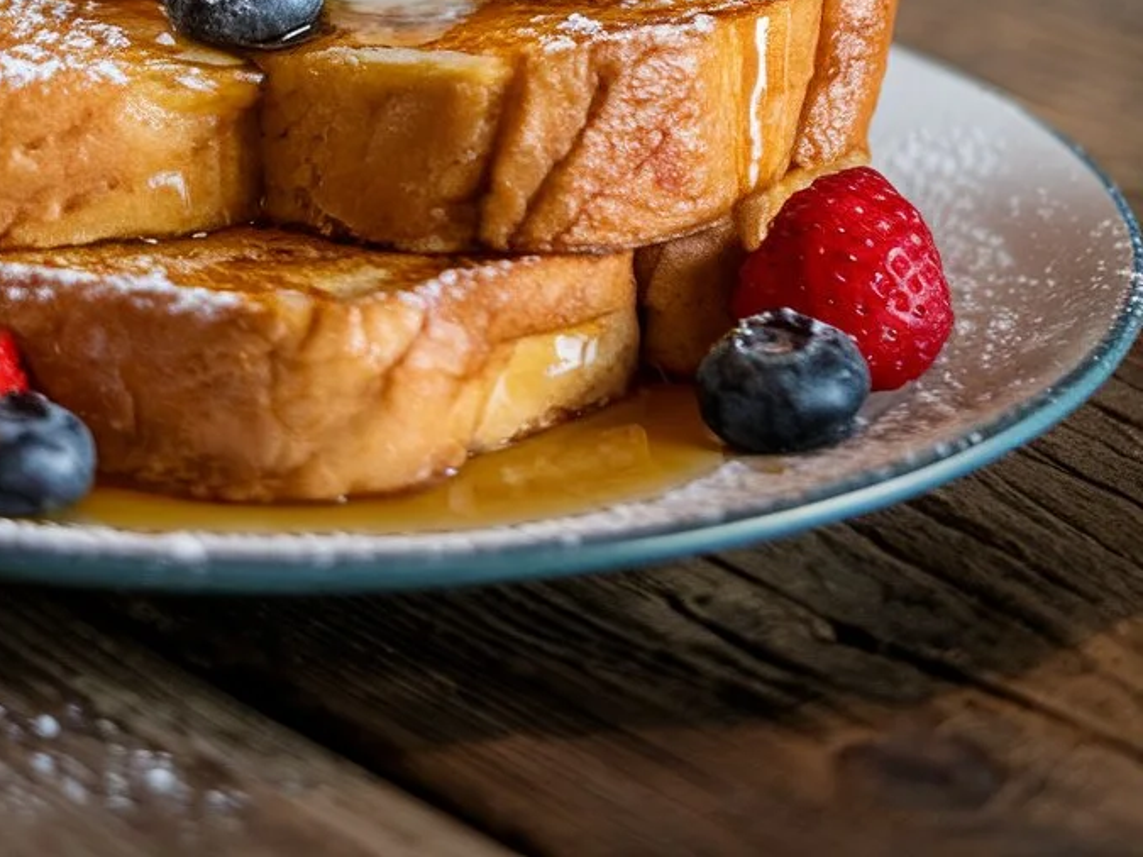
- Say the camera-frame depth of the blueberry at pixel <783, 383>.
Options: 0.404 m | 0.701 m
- 0.404 m
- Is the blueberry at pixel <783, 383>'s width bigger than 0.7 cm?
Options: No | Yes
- Yes
